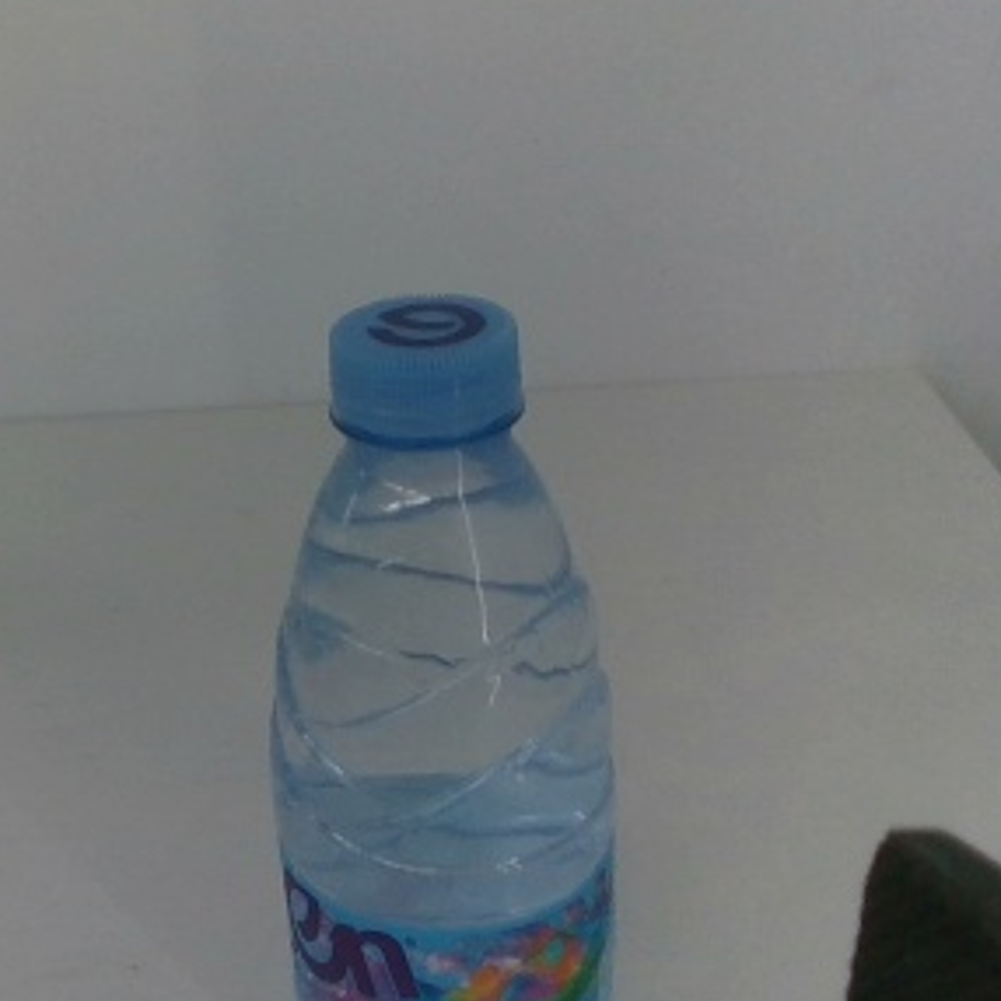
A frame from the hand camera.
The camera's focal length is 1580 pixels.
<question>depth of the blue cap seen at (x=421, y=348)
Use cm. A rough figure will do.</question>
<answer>25cm</answer>
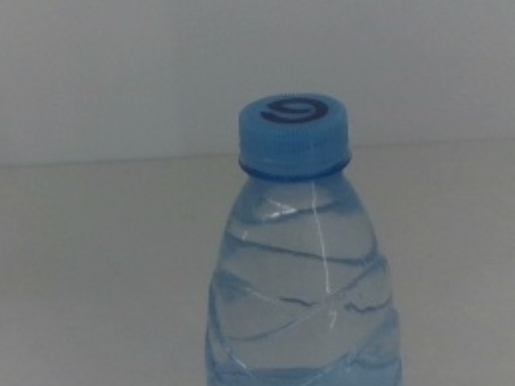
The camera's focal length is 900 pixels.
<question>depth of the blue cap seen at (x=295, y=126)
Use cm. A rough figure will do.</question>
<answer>24cm</answer>
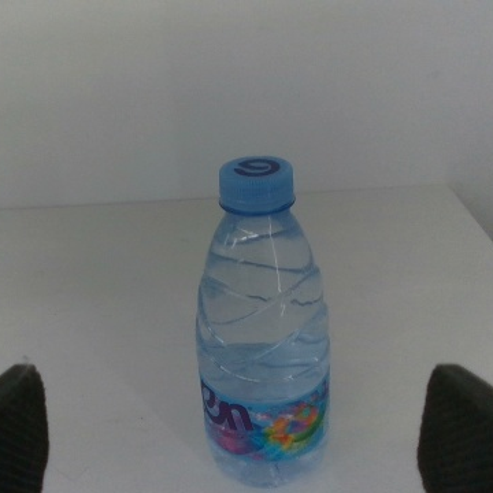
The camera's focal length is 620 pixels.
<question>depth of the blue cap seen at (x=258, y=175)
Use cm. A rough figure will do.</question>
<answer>25cm</answer>
